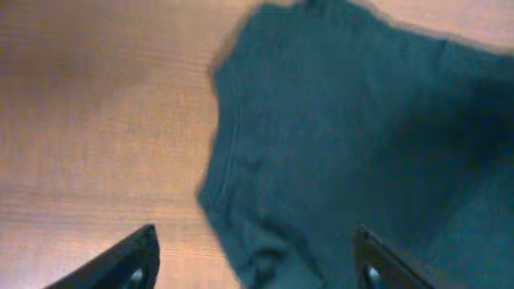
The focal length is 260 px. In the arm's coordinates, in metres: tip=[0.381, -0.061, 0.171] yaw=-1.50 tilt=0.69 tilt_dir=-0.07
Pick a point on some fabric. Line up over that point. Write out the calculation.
Fabric: pixel (365, 137)
Spot straight below the gripper: (235, 217)
Error right in the image ≈ 0.148 m
Error up in the image ≈ 0.090 m
Image right, in the arm's axes = (cos(yaw), sin(yaw)) = (cos(-1.50), sin(-1.50)) = (0.071, -0.997)
Image up, in the arm's axes = (-sin(yaw), cos(yaw)) = (0.997, 0.071)
Move = error right × image right + error up × image up = 0.148 × (0.071, -0.997) + 0.090 × (0.997, 0.071) = (0.100, -0.141) m
Target = tip + move = (0.381, -0.061) + (0.100, -0.141) = (0.481, -0.202) m
Length of the move = √(0.100² + (-0.141)²) = 0.173 m
Lined up before the move (within 0.02 m)? 0.173 ≥ 0.02, so no
